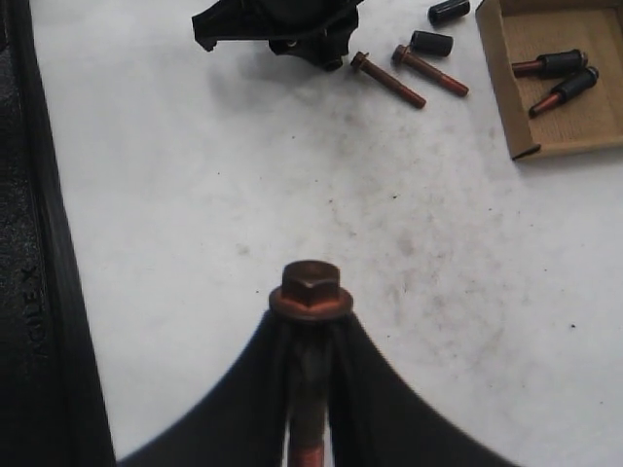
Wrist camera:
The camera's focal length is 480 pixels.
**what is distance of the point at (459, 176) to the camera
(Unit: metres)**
The estimated depth of the point at (459, 176) from the camera is 0.412 m.

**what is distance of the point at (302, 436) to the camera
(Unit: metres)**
The point at (302, 436) lies at roughly 0.118 m from the camera.

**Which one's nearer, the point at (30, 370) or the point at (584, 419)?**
Between the point at (30, 370) and the point at (584, 419), the one more in the foreground is the point at (30, 370).

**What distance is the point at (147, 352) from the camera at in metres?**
The point at (147, 352) has a depth from the camera of 0.352 m.

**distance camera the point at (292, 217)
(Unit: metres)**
In camera coordinates, the point at (292, 217) has a depth of 0.386 m.

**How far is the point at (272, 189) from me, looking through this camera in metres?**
In this image, the depth of the point at (272, 189) is roughly 0.387 m.

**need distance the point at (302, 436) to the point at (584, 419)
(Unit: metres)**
The point at (302, 436) and the point at (584, 419) sit about 0.365 m from each other.

